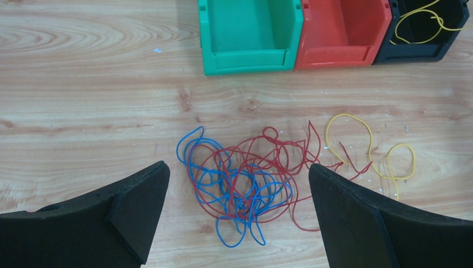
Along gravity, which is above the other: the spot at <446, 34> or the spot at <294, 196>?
The spot at <446, 34>.
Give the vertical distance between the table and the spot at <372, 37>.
51mm.
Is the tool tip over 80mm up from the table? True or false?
True.
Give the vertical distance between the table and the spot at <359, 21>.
35mm.
